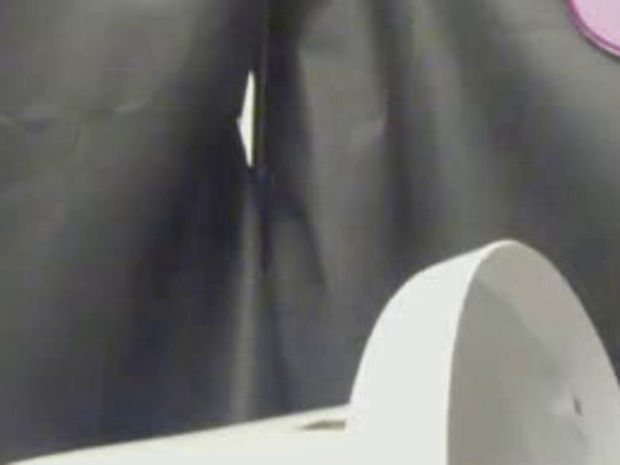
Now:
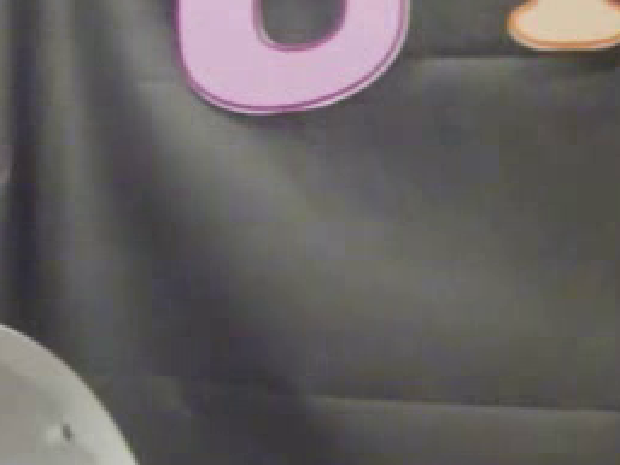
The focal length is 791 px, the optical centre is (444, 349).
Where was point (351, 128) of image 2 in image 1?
out of view
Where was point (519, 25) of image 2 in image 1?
out of view
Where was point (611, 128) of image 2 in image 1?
out of view
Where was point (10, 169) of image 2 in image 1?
[385, 117]
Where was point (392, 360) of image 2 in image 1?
out of view
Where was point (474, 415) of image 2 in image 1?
out of view
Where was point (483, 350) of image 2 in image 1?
out of view
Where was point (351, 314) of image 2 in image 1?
out of view
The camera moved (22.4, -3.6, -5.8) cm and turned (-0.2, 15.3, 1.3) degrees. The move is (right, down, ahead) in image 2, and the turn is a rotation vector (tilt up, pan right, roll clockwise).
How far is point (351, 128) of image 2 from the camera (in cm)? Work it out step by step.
In image 1: out of view, so can't triangulate
Depth ≈ 78.3 cm
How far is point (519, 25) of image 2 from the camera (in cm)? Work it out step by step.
In image 1: out of view, so can't triangulate
Depth ≈ 73.1 cm
